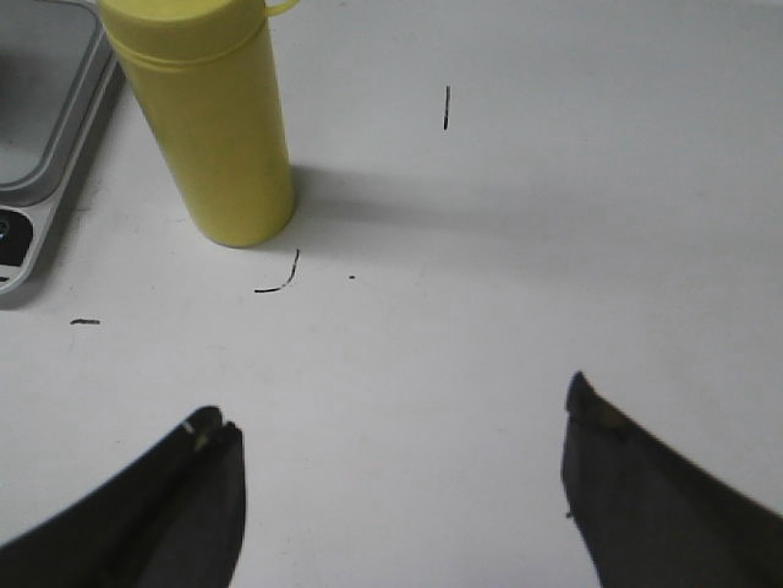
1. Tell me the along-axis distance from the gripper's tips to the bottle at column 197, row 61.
148 mm
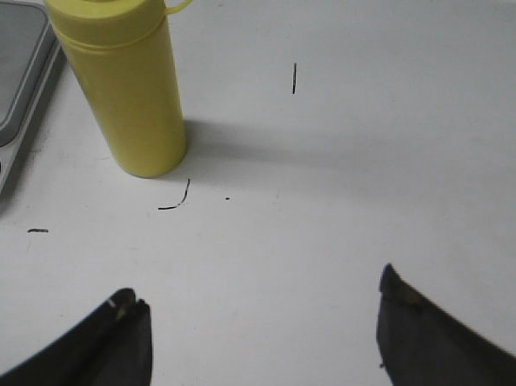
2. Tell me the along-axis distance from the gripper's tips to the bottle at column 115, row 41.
145 mm
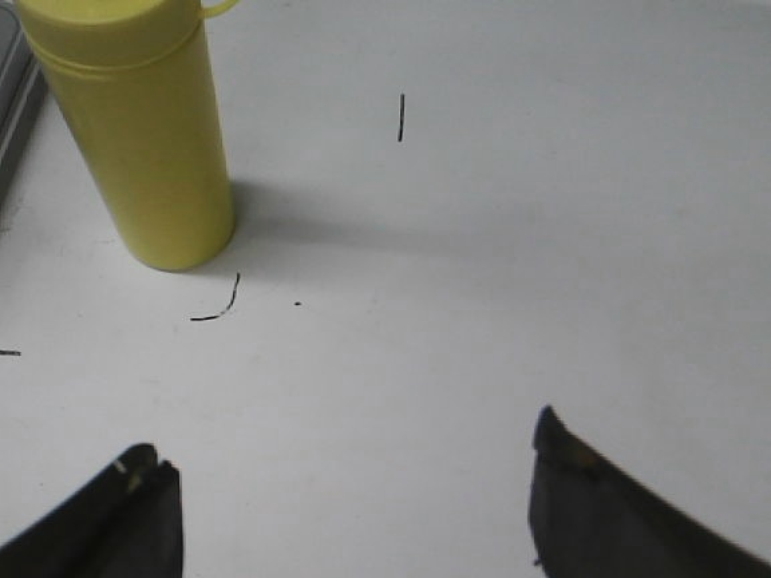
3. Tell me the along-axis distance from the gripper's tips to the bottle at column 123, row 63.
144 mm
